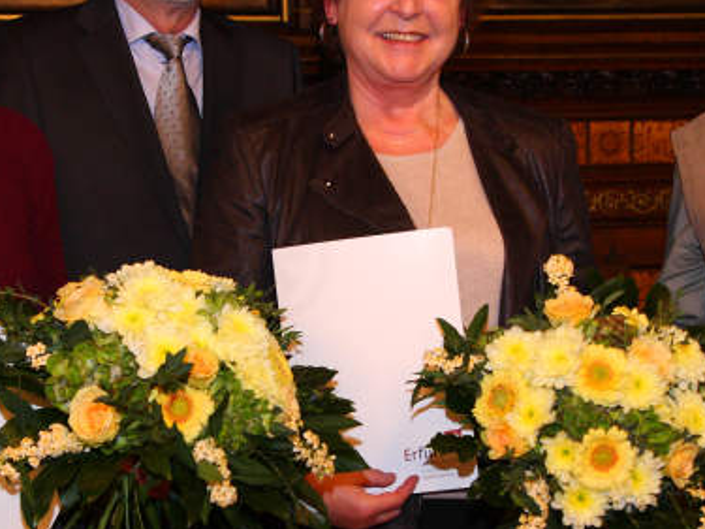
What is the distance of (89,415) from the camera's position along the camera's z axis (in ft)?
5.77

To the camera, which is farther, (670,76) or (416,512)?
(670,76)

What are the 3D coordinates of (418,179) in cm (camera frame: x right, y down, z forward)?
(11, -14, 233)

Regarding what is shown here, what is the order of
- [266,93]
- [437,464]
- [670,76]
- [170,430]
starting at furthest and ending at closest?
[670,76] > [266,93] > [437,464] > [170,430]

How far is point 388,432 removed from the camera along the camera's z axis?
215 cm

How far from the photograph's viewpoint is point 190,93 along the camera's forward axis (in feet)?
9.33

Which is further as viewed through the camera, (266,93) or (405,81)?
(266,93)

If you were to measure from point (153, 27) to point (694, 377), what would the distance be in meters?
1.46

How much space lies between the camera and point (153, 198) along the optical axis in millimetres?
2710

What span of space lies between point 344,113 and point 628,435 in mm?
783

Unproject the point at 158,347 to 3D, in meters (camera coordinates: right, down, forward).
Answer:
(-0.25, 0.11, 1.79)

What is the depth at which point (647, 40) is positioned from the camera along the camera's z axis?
521 centimetres

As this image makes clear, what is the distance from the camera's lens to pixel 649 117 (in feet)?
17.5

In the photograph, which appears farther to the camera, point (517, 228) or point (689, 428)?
point (517, 228)

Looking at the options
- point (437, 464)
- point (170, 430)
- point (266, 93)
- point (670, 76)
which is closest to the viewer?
point (170, 430)

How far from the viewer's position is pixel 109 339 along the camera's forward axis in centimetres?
182

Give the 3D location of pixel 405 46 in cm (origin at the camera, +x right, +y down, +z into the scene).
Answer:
(9, -36, 228)

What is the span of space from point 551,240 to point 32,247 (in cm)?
86

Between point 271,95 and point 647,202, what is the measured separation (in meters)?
2.75

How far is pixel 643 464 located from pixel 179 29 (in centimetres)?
151

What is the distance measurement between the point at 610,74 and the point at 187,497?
12.5 ft

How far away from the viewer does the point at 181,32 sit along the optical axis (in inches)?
114

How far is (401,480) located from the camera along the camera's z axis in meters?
2.15
